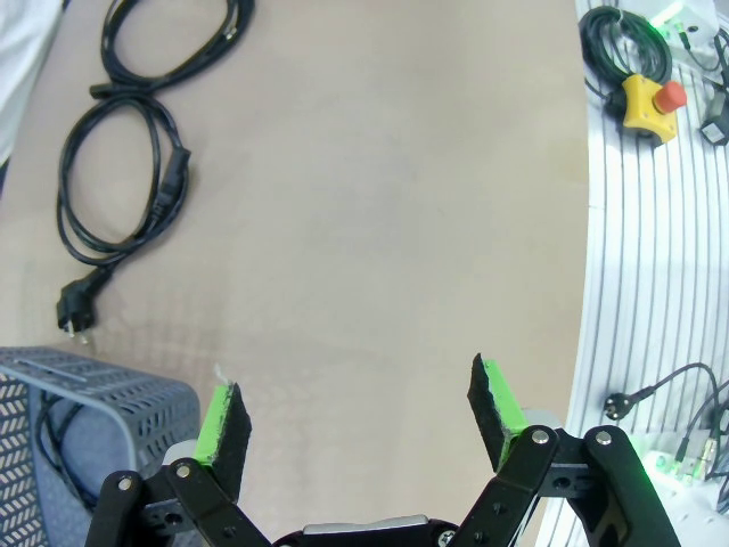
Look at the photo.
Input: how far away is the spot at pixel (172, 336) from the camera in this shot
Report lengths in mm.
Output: Close to 316 millimetres.
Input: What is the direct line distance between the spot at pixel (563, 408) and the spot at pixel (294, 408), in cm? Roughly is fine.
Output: My estimate is 23 centimetres.
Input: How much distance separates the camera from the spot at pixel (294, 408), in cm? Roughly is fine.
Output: I'd say 31 centimetres.
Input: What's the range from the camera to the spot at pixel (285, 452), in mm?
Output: The spot at pixel (285, 452) sits about 312 millimetres away.
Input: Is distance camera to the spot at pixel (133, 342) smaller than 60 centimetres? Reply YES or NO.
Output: YES
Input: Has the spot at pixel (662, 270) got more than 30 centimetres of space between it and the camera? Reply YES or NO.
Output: YES
